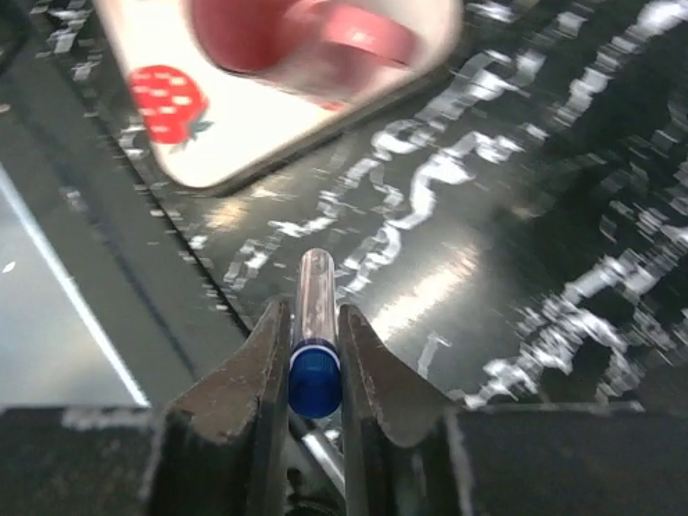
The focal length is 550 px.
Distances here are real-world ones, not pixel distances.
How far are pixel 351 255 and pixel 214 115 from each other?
15.8 centimetres

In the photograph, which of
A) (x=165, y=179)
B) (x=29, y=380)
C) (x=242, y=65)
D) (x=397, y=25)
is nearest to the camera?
(x=397, y=25)

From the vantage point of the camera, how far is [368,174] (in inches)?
15.64

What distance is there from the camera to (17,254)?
0.516 m

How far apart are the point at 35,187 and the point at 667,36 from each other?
20.52 inches

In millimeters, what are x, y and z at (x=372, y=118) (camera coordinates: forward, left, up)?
(392, -20, 101)

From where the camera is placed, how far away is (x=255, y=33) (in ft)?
1.106

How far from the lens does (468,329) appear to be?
1.264 feet

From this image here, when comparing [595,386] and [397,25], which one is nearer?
[397,25]

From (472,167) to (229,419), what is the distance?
32.9 cm

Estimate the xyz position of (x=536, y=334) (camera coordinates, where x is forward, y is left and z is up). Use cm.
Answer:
(37.1, -12.9, -5.1)

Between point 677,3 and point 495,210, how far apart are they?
16.1cm

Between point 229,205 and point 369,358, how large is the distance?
0.355m

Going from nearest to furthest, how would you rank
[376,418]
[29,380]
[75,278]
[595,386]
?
1. [376,418]
2. [595,386]
3. [75,278]
4. [29,380]

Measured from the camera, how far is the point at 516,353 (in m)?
0.376

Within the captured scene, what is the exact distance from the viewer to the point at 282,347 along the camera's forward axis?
107 millimetres

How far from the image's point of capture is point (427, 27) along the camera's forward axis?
364mm

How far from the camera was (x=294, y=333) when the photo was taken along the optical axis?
0.439ft

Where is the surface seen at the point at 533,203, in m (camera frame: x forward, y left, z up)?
(0.363, -0.125, 0.036)

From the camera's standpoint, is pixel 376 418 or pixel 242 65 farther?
pixel 242 65

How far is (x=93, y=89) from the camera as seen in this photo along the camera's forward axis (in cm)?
47.0

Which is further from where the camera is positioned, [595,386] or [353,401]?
[595,386]

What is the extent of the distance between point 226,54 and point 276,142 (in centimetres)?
10.6
